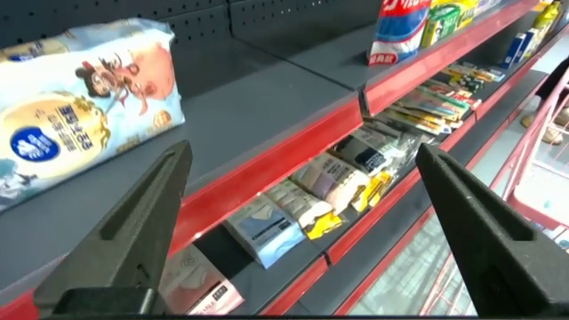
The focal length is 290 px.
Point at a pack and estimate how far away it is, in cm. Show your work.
Location: (80, 89)
Endpoints: (60, 34), (99, 163)
Span in the image = sqrt((99 - 60)**2 + (163 - 34)**2) = 135 px
Real span ~ 12.0 cm
Distance from the camera = focal length * real span / span in the image = 290 * 12.0 / 135 = 25.8 cm
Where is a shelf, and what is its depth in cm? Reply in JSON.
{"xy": [266, 106], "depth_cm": 37.4}
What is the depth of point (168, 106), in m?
0.311
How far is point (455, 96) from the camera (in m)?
1.168
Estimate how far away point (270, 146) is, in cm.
32.1
